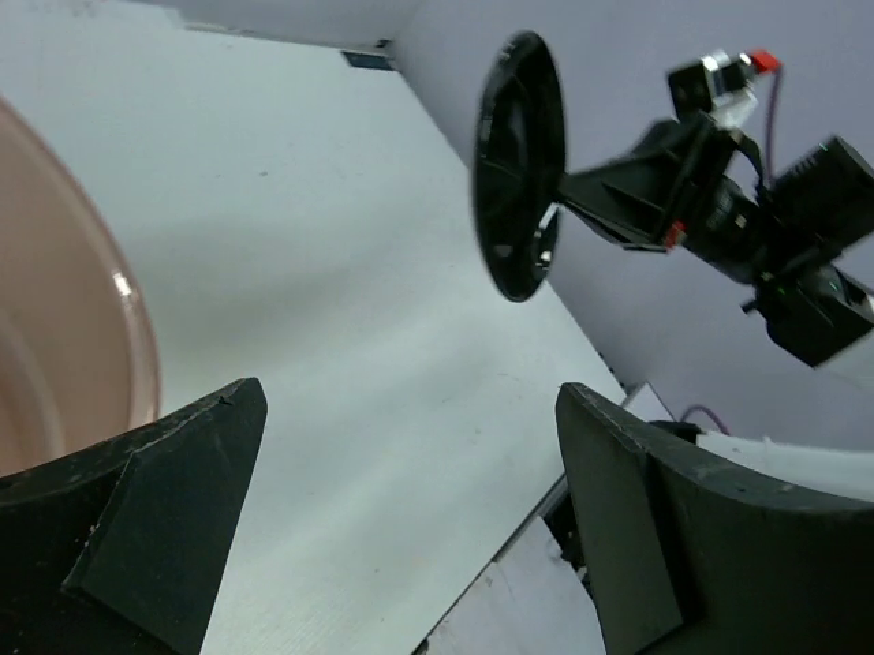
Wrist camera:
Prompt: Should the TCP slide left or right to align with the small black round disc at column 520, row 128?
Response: right

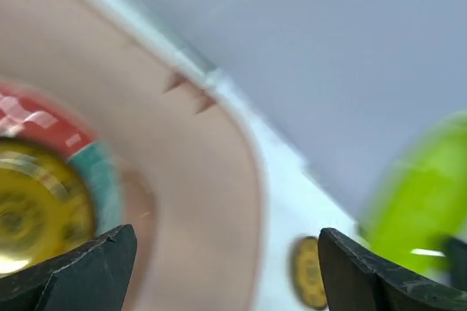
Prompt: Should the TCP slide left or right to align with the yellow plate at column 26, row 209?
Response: left

